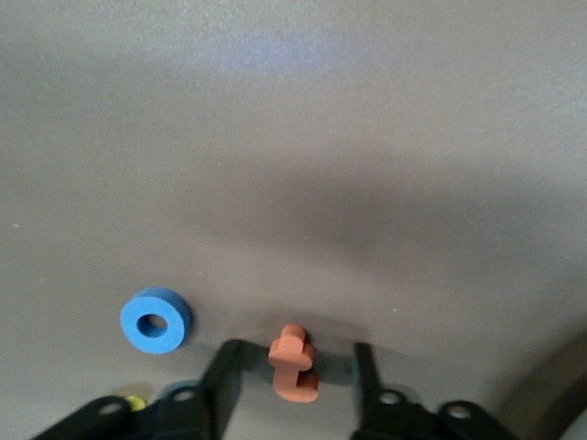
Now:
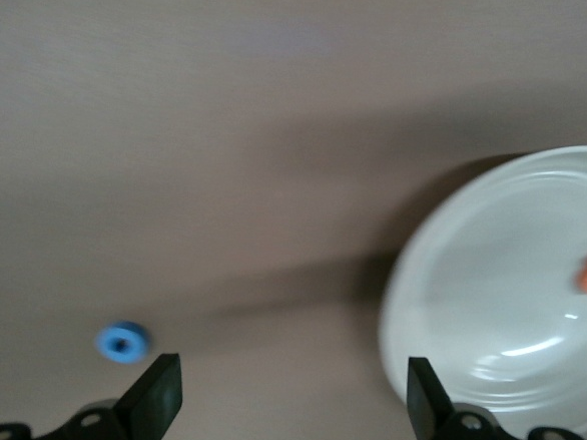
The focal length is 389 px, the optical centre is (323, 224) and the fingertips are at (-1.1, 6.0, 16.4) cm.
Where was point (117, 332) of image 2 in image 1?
[154, 304]
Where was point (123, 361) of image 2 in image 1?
[148, 349]
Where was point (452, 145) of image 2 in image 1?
out of view
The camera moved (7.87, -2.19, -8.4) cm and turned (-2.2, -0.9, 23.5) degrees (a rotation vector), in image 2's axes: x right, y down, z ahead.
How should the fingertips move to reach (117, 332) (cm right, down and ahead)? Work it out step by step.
In image 1: (154, 304)
Lens distortion: small
Without the rotation = (154, 304) rotated by (2.2, 0.9, -23.5) degrees = (205, 347)
Disparity in x = 205 - 117 = 88 px
Pixels from centre = 205 - 323 = -118 px
Depth = (focal length * move right - pixels from centre * move ahead) / disparity = (389 * 7.87 - (-118) * (-8.4)) / 88 = (3061.43 - 991.2) / 88 = 2070.23 / 88 = 23.5 cm
Right of the camera ≈ -12.6 cm
Down from the camera ≈ 6.7 cm
From the fingertips = (right, down, depth) - fingertips = (-12.6, 6.7, 23.5) - (-1.1, 6.0, 16.4) = (-11.5, 0.7, 7.1) cm
Between the fingers? no
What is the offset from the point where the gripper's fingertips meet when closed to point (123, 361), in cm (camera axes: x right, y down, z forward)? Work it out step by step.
In image 1: (148, 349)
Lens distortion: small
Without the rotation = (148, 349) rotated by (2.2, 0.9, -23.5) degrees = (217, 389)
Disparity in x = 217 - 123 = 94 px
Pixels from centre = 217 - 323 = -106 px
Depth = (focal length * move right - pixels from centre * move ahead) / disparity = (389 * 7.87 - (-106) * (-8.4)) / 94 = (3061.43 - 890.4) / 94 = 2171.03 / 94 = 23.1 cm
Right of the camera = (x - centre x) * depth / focal length = (123 - 323) * 23.1 / 389 = -11.9 cm
Down from the camera = (y - centre y) * depth / focal length = (361 - 224) * 23.1 / 389 = 8.1 cm
From the fingertips = (right, down, depth) - fingertips = (-11.9, 8.1, 23.1) - (-1.1, 6.0, 16.4) = (-10.8, 2.1, 6.7) cm
Between the fingers? no
